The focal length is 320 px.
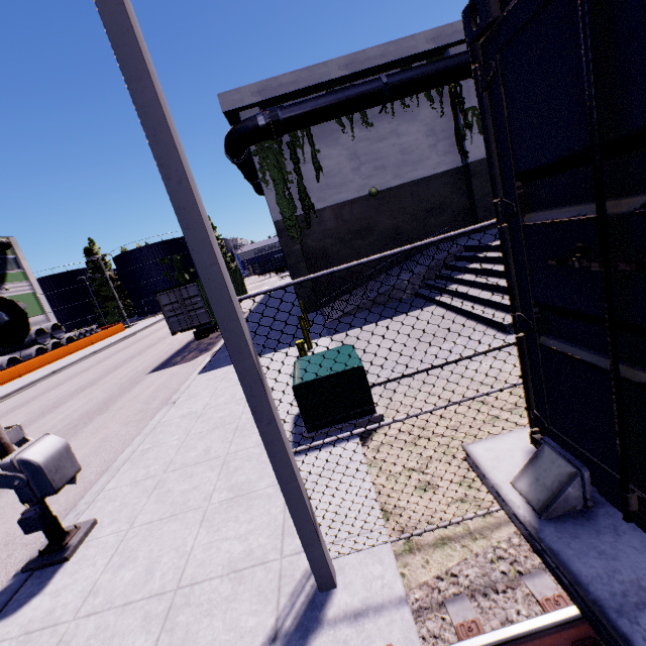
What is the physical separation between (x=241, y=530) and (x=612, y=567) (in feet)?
13.2

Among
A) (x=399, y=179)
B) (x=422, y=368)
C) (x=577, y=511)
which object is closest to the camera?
(x=577, y=511)

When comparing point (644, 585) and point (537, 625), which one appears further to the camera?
point (537, 625)

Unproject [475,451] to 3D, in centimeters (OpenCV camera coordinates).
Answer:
(112, 94, 237)

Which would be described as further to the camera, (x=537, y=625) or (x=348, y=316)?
(x=348, y=316)

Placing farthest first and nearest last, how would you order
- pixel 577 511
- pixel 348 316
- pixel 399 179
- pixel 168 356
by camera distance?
pixel 168 356 > pixel 399 179 > pixel 348 316 > pixel 577 511

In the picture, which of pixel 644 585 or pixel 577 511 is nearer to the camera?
pixel 644 585

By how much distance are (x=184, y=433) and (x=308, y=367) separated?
12.1 feet

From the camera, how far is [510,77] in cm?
157

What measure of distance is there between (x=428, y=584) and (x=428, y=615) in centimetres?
29

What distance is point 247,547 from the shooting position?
13.0 feet

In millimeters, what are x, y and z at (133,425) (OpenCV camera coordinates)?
(-5695, 3083, 9719)

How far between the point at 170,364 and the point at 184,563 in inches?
535

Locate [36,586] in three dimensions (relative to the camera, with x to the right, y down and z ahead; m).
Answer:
(-3.85, 3.55, 4.34)

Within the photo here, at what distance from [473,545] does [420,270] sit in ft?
38.8

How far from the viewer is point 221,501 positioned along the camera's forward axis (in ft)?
16.1

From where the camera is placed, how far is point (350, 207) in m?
16.5

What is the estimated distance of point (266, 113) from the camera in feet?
45.4

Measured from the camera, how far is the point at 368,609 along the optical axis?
9.65ft

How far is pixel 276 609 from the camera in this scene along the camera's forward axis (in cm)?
318

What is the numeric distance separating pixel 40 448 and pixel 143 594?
8.04ft

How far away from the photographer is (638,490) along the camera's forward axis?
1.54 metres

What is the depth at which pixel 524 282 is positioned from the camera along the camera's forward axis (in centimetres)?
190
